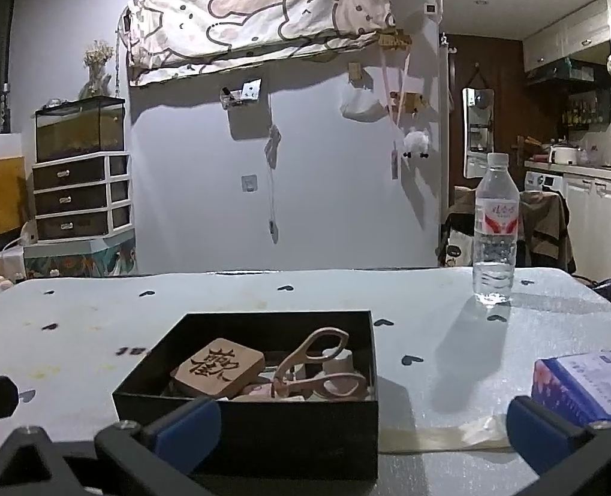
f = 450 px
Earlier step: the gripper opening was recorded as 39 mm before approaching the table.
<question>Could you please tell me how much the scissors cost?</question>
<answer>I'm sorry, but the price of the scissors can't be told from the photo.</answer>
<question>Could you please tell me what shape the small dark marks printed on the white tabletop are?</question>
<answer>Heart-shaped</answer>
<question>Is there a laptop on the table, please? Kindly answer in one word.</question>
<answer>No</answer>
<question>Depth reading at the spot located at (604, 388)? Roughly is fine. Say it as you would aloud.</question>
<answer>two hundred seventy millimetres</answer>
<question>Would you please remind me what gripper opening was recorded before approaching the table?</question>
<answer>The recorded gripper opening was 39 mm.</answer>
